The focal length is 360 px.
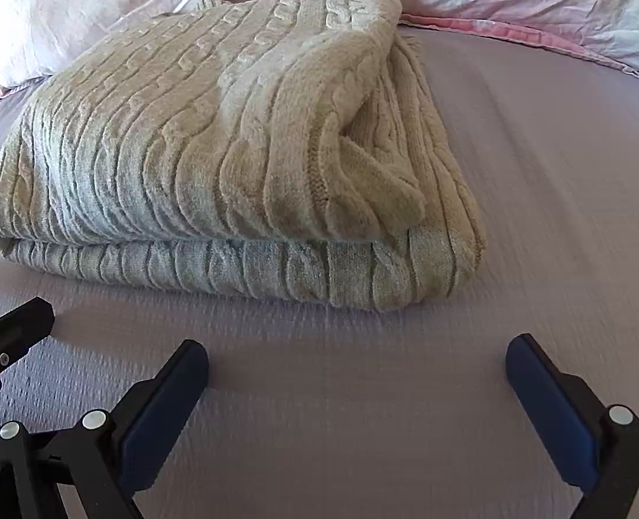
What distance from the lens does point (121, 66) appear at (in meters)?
0.136

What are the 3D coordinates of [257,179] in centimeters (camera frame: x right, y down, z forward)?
(-1.6, -2.0, 8.7)

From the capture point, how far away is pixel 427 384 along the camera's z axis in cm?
10.9

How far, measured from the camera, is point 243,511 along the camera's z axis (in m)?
0.092

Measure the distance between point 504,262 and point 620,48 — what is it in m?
0.300

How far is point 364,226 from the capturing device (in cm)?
9.0

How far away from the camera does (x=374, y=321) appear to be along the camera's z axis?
0.398 ft

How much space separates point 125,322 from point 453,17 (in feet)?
1.083

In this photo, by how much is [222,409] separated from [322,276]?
0.056 meters

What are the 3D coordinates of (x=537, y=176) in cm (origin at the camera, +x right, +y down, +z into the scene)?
(11.0, -4.1, 15.5)

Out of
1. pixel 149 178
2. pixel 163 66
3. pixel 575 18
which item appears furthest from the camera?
pixel 575 18

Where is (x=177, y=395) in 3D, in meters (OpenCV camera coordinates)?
(-0.042, 0.039, 0.092)

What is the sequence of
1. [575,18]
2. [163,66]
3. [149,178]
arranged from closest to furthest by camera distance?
[149,178]
[163,66]
[575,18]

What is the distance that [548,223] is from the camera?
0.138 m

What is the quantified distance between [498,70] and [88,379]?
11.96 inches

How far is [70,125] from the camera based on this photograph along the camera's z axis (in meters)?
0.105

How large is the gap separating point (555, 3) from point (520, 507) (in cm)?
35.3

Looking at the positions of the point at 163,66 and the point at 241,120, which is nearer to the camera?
the point at 241,120

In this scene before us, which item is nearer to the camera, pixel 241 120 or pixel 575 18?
pixel 241 120

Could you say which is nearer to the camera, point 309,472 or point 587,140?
point 309,472

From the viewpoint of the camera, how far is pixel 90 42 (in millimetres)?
277

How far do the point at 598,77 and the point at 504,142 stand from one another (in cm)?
17.1

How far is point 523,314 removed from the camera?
118 mm
